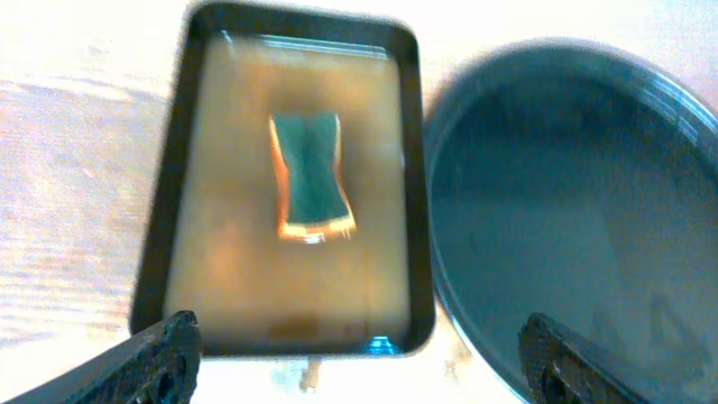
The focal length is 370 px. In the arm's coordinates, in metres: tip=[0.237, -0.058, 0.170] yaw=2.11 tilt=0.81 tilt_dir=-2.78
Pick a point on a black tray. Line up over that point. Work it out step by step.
Black tray: pixel (423, 225)
Where the gripper would land: (315, 332)
Offset right in the picture ~ 0.072 m
Offset up in the picture ~ 0.074 m
Picture right, in the arm's axes = (cos(yaw), sin(yaw)) = (cos(2.11), sin(2.11)) = (-0.513, 0.858)
Picture up, in the arm's axes = (-sin(yaw), cos(yaw)) = (-0.858, -0.513)
Move = offset right * picture right + offset up * picture up = 0.072 * (-0.513, 0.858) + 0.074 * (-0.858, -0.513) = (-0.100, 0.024) m
Goal = tip + move = (0.237, -0.058) + (-0.100, 0.024) = (0.137, -0.034) m
Length of the move = sqrt((-0.100)**2 + 0.024**2) = 0.103 m
Lined up before moving (within 0.02 m)? 0.103 >= 0.02, so no
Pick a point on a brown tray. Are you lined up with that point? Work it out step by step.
Brown tray: pixel (230, 247)
Where the gripper would land: (315, 332)
Offset right in the picture ~ -0.065 m
Offset up in the picture ~ 0.057 m
Picture right, in the arm's axes = (cos(yaw), sin(yaw)) = (cos(2.11), sin(2.11)) = (-0.513, 0.858)
Picture up, in the arm's axes = (-sin(yaw), cos(yaw)) = (-0.858, -0.513)
Move = offset right * picture right + offset up * picture up = -0.065 * (-0.513, 0.858) + 0.057 * (-0.858, -0.513) = (-0.016, -0.085) m
Goal = tip + move = (0.237, -0.058) + (-0.016, -0.085) = (0.221, -0.143) m
Length of the move = sqrt((-0.016)**2 + (-0.085)**2) = 0.086 m
Lined up (within 0.02 m)? 0.086 >= 0.02, so no
